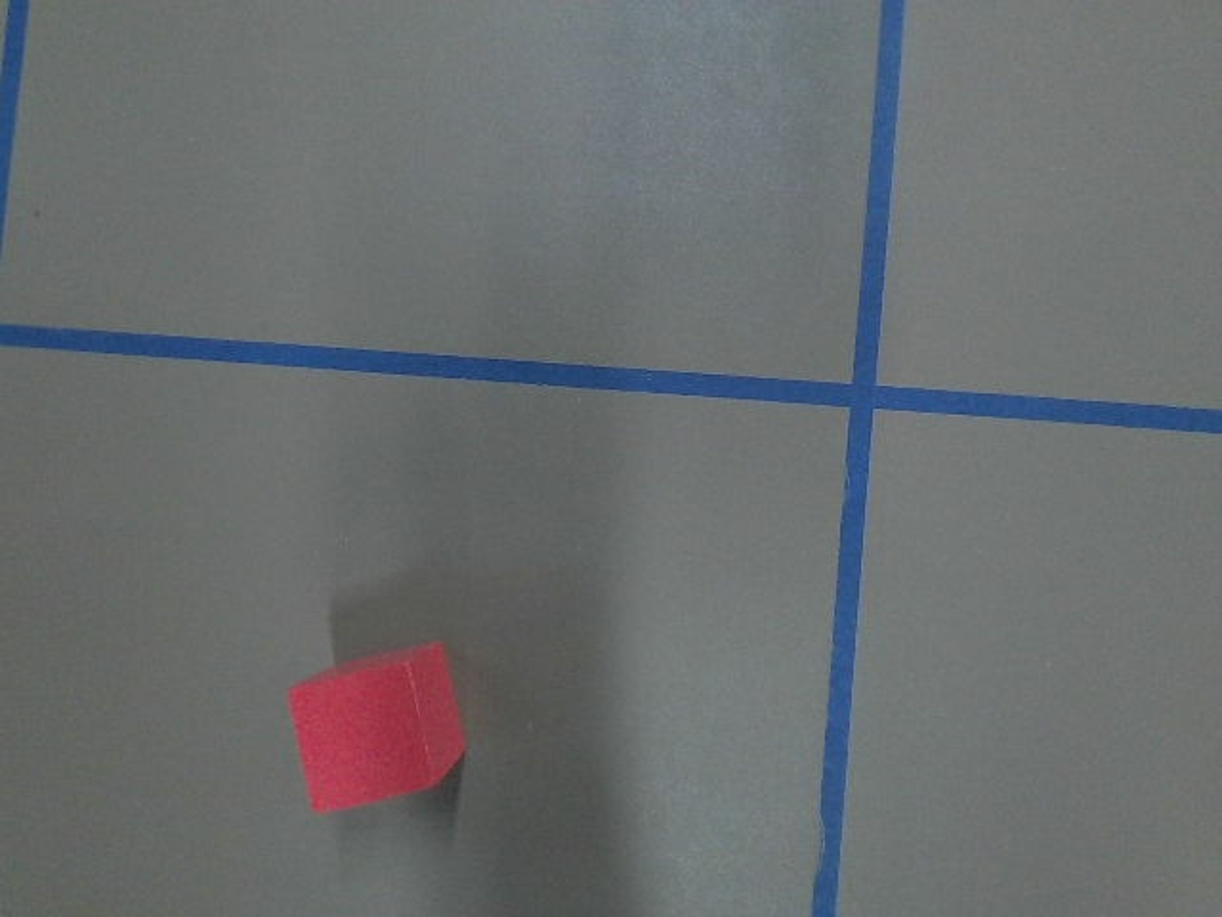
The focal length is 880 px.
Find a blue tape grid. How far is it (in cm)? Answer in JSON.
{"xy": [863, 396], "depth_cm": 38.4}
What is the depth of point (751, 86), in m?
0.390
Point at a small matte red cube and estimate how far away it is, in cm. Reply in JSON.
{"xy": [375, 717], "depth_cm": 34.0}
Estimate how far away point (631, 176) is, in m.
0.392
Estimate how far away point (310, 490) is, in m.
0.398
